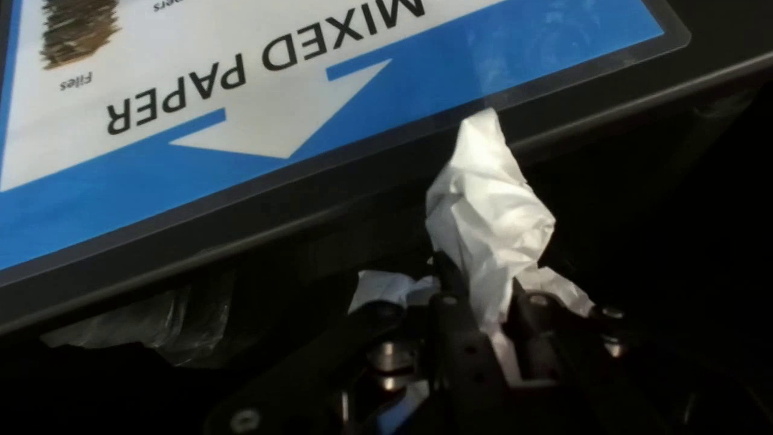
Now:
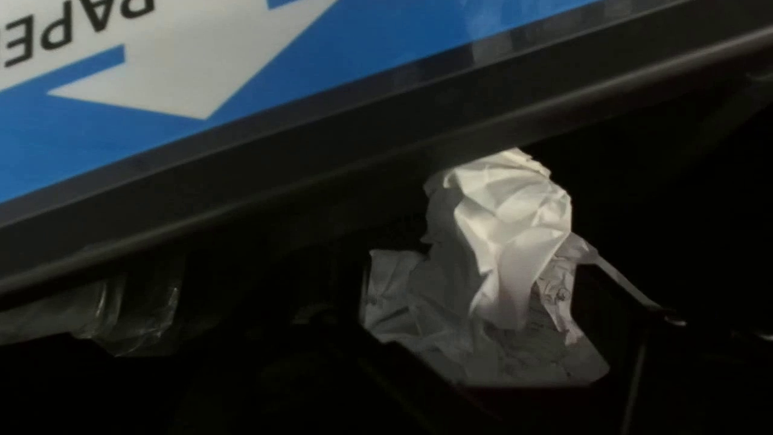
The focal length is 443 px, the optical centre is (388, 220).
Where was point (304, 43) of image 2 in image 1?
[356, 103]
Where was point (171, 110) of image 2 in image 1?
[262, 152]
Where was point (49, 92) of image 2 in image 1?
[171, 142]
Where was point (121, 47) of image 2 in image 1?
[223, 109]
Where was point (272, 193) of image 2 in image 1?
[336, 208]
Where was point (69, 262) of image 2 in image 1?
[190, 262]
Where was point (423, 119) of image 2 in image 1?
[442, 154]
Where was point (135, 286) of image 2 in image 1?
[195, 303]
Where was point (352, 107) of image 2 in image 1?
[392, 147]
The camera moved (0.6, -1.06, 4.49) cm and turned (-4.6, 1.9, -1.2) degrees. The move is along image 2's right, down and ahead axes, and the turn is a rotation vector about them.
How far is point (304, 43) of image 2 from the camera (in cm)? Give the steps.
In image 1: (356, 103)
Lens distortion: small
Corrected for the turn = (356, 103) rotated by (4.6, -1.9, 1.2) degrees = (343, 63)
Disparity in x = 343 - 304 = 39 px
Pixels from centre = 343 - 388 = -45 px
Depth = (focal length · move right - pixels from centre · move ahead) / disparity = (443 · 0.6 - (-45) · 4.49) / 39 = (265.8 - (-202.05)) / 39 = 467.85 / 39 = 12.0 cm
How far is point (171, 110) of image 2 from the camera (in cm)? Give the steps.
In image 1: (262, 152)
Lens distortion: small
Corrected for the turn = (262, 152) rotated by (4.6, -1.9, 1.2) degrees = (246, 111)
Disparity in x = 246 - 171 = 75 px
Pixels from centre = 246 - 388 = -142 px
Depth = (focal length · move right - pixels from centre · move ahead) / disparity = (443 · 0.6 - (-142) · 4.49) / 75 = (265.8 - (-637.58)) / 75 = 903.38 / 75 = 12.0 cm
